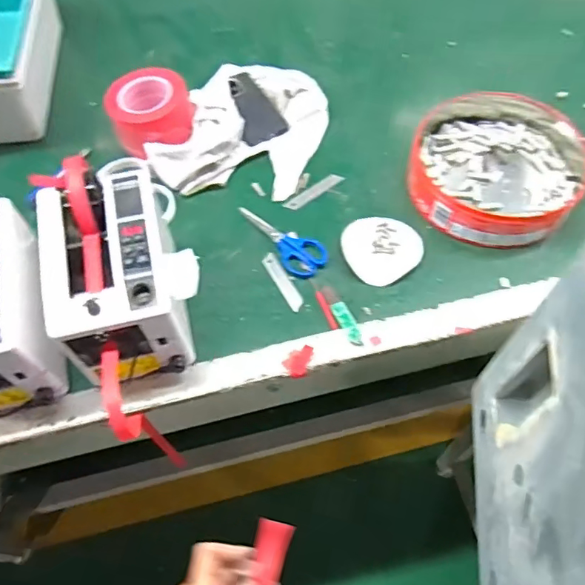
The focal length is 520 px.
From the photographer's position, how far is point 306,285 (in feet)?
2.409

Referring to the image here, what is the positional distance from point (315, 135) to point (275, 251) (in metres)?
0.225

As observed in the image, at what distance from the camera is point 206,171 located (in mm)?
831

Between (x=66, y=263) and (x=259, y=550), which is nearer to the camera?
(x=259, y=550)

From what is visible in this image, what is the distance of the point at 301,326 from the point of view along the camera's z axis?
709 millimetres

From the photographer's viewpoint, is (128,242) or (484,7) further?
(484,7)

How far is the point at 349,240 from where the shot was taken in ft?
2.481

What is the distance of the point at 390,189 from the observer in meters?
0.812

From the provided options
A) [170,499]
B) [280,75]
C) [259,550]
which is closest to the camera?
[259,550]

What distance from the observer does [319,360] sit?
0.661 m

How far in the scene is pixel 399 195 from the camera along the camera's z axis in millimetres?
807

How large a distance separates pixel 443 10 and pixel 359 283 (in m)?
0.637

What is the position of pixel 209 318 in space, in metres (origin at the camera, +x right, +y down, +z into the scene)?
(-0.112, 0.040, 0.704)

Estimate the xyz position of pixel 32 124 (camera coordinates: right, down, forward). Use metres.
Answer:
(-0.408, -0.255, 0.856)

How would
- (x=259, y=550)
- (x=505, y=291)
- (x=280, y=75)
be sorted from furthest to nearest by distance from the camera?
(x=280, y=75) > (x=505, y=291) > (x=259, y=550)

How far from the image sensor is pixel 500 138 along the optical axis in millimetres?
845

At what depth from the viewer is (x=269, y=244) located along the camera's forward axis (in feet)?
2.515

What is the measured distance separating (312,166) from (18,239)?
0.434m

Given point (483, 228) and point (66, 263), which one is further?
point (483, 228)

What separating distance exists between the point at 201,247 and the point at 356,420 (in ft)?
2.143

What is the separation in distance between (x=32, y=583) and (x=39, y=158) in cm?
104.5

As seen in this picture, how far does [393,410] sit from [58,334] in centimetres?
85.3

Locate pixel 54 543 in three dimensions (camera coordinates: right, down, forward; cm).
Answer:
(-60.0, 63.7, 123.0)
